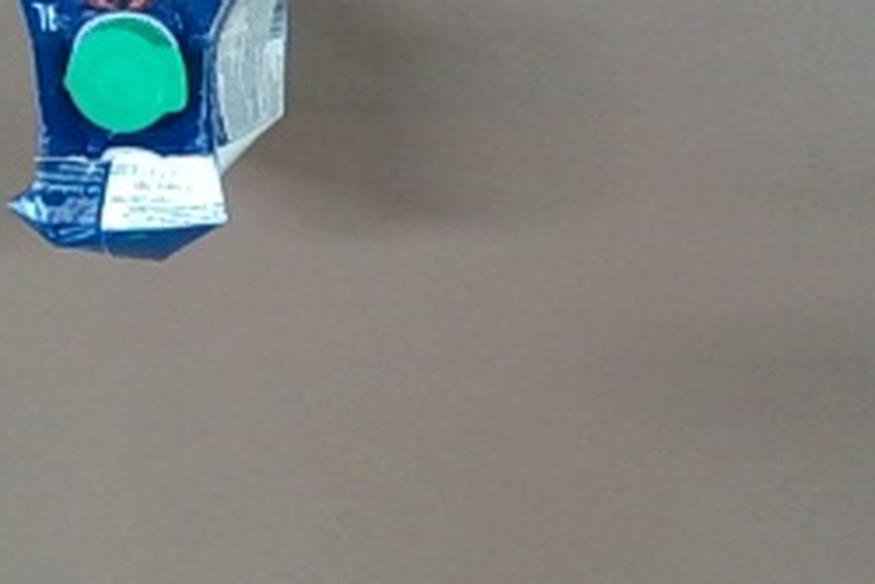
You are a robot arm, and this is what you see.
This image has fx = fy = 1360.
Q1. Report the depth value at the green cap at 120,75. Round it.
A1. around 15 in

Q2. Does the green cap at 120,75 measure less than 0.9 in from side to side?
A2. no

